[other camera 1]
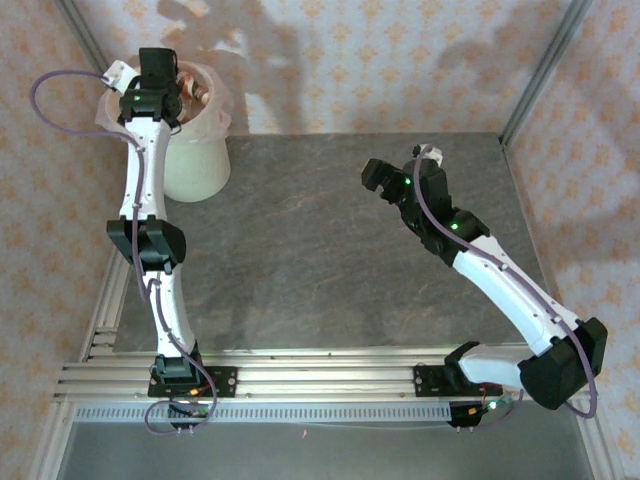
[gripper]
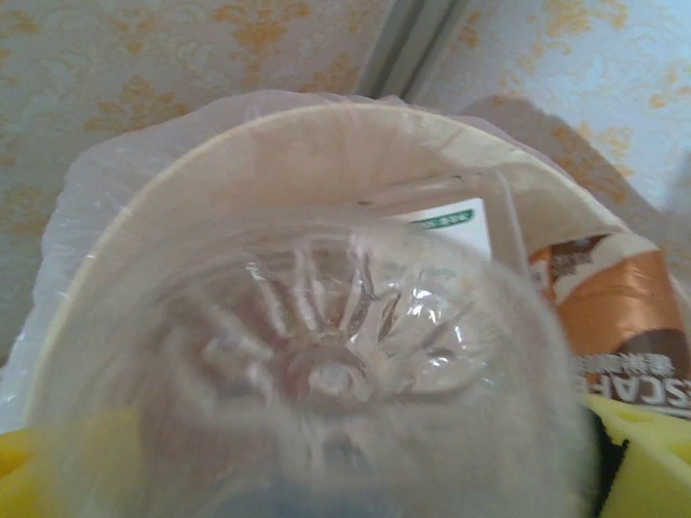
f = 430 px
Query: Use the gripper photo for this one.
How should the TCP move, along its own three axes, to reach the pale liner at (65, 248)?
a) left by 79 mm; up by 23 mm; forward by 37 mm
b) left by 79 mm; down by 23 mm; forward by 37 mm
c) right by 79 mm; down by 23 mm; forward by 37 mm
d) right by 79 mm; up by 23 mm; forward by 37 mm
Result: a
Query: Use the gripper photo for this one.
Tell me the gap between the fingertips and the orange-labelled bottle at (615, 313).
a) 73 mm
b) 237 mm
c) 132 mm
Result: c
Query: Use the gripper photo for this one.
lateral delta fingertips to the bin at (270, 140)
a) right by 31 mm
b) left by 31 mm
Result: b
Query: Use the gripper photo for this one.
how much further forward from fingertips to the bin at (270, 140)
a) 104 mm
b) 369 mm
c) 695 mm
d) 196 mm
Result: a
